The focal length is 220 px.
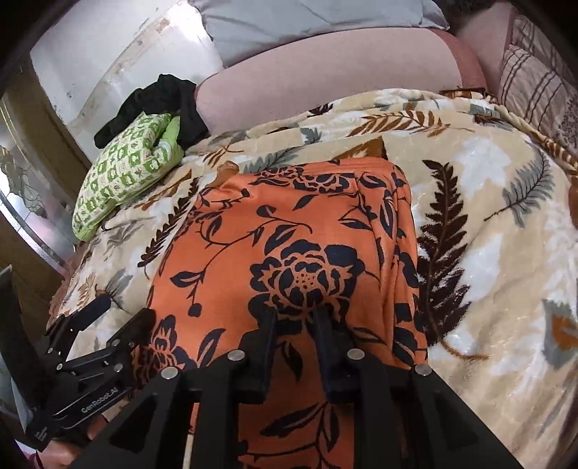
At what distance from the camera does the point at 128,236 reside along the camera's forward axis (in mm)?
390

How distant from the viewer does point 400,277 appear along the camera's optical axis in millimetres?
119

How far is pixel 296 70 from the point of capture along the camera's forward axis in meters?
0.347

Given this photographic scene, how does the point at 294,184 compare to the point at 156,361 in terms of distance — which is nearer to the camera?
the point at 156,361

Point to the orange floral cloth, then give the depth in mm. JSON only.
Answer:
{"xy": [289, 253], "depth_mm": 141}

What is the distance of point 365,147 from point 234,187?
18.1 centimetres

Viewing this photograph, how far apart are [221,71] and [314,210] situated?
571 millimetres

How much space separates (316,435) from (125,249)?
0.463m

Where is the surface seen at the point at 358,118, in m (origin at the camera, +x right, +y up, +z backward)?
(0.113, 0.235, -0.320)

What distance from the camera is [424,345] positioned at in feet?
0.341

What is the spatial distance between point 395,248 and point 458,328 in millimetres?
74

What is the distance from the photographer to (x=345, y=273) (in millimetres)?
119

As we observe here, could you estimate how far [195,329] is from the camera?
123mm

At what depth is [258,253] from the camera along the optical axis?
150 mm

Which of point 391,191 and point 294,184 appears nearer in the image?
point 391,191

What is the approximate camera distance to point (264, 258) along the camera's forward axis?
14.5 cm

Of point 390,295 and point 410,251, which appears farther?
point 410,251

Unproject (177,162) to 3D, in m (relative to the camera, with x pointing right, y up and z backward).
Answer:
(-0.297, 0.233, -0.479)

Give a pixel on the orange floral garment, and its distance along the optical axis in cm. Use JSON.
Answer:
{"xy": [289, 235], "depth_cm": 15.1}
